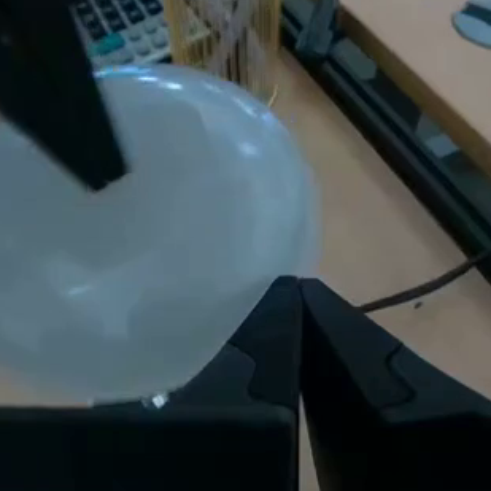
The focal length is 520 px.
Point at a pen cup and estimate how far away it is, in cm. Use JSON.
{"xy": [224, 24], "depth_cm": 32.7}
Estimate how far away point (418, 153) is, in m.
0.333
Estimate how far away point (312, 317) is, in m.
0.085
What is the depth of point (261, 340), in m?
0.075
